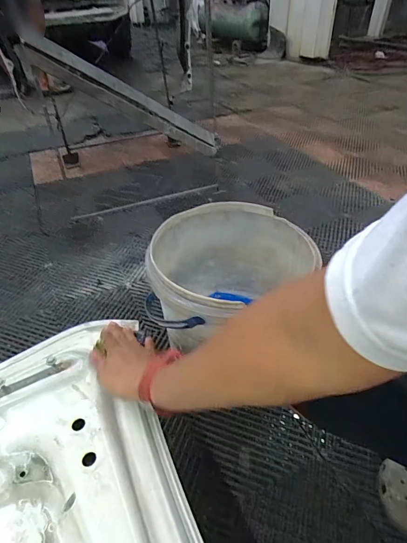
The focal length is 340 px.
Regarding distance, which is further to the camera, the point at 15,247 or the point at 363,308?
the point at 15,247

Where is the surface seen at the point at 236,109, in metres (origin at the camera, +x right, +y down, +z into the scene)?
(0.202, -0.998, 2.113)

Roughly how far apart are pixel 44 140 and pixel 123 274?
123.5cm

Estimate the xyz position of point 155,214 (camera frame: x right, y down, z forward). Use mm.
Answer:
(-178, -213, 1280)

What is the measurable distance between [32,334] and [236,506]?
0.60 metres

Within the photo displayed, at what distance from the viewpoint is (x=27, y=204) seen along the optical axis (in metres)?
1.30

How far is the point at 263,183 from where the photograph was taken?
4.501 ft

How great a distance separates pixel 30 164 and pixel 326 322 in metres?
1.73

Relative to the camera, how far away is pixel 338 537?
53.6 centimetres

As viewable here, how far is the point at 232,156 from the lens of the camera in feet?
5.08

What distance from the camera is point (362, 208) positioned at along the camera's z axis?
1229 millimetres

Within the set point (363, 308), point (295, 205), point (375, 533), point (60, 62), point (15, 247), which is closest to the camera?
point (363, 308)

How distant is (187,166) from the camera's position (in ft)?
4.95

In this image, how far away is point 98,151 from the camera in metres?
1.61

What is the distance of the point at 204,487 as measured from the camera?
23.27 inches

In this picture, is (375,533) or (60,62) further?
(60,62)

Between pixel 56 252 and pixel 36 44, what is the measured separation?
557 millimetres

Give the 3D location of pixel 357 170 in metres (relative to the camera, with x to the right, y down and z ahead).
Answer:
(0.658, -0.432, 1.461)

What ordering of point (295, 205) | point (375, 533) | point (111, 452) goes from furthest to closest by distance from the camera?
1. point (295, 205)
2. point (375, 533)
3. point (111, 452)

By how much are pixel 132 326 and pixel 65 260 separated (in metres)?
0.55

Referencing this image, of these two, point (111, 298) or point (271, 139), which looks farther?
point (271, 139)

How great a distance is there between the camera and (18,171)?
1.53m

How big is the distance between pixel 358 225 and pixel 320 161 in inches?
21.01
